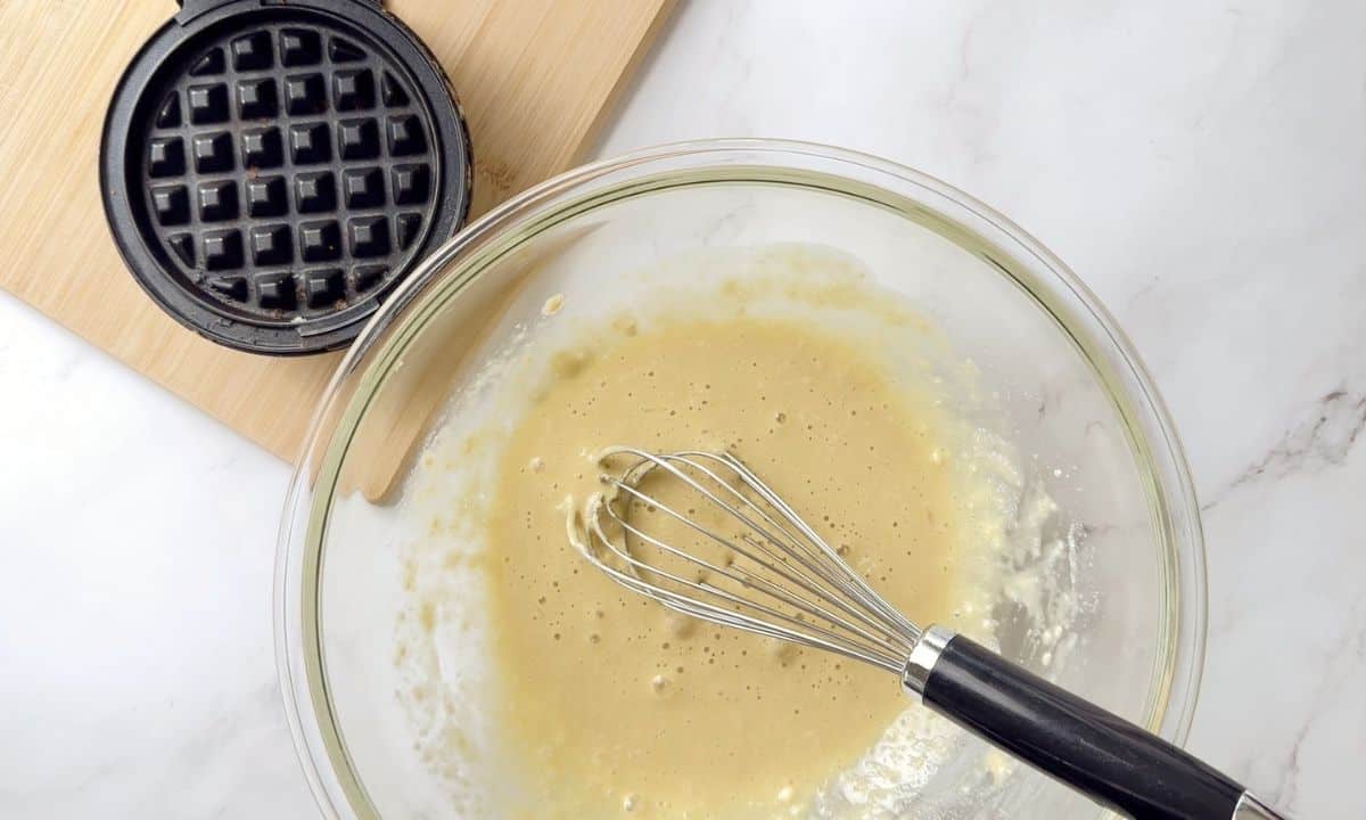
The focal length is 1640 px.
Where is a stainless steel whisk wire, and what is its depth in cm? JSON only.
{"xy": [764, 551], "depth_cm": 62.5}
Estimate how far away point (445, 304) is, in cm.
61.2
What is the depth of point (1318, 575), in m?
0.658
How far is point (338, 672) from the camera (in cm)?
61.4
